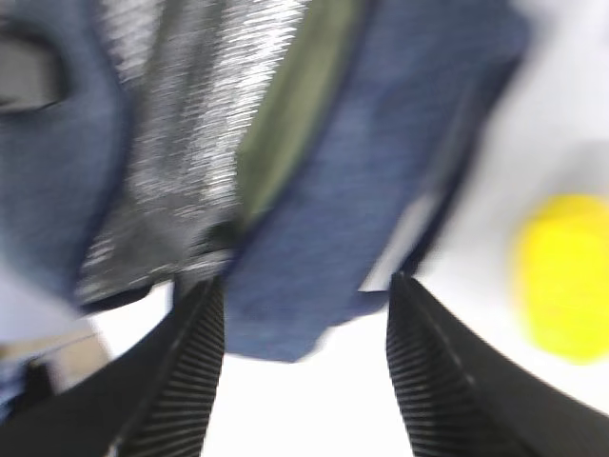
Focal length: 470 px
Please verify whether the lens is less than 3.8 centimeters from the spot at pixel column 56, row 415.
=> no
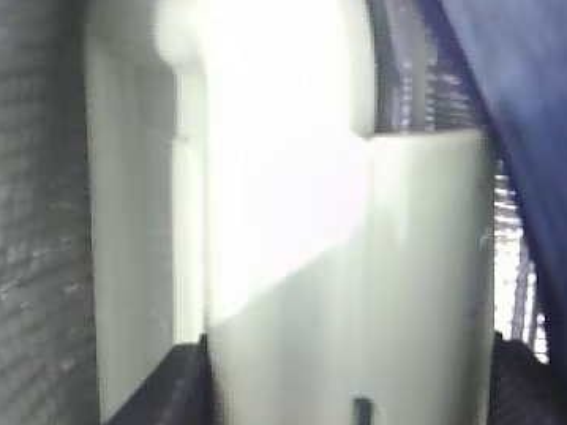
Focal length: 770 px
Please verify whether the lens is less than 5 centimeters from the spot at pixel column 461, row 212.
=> no
